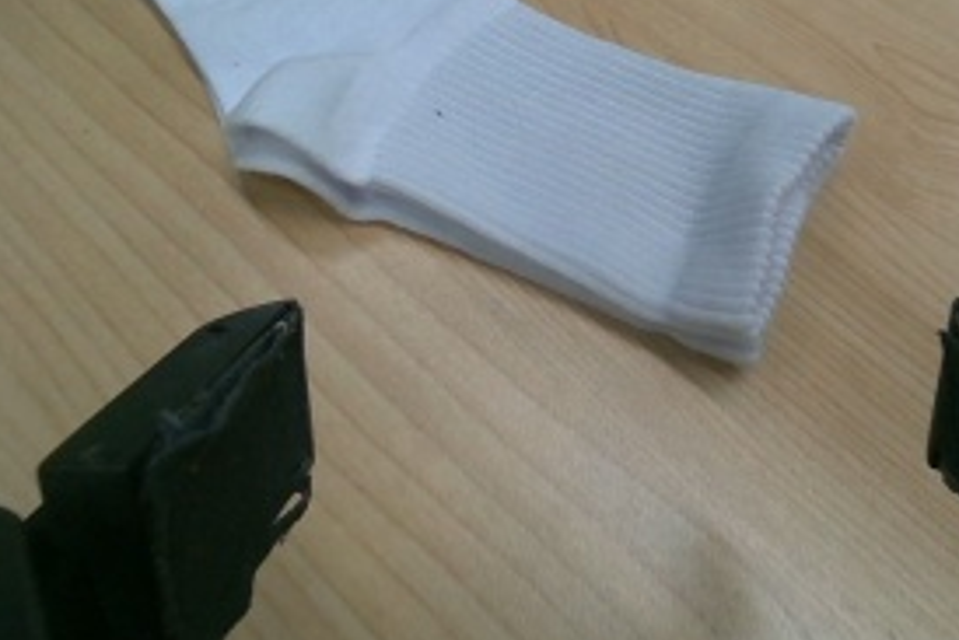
Report the longest visible dimension of the ribbed cuff at [638, 190].
Answer:
10.2 cm
What is the depth value of the ribbed cuff at [638, 190]?
Answer:
18.8 cm
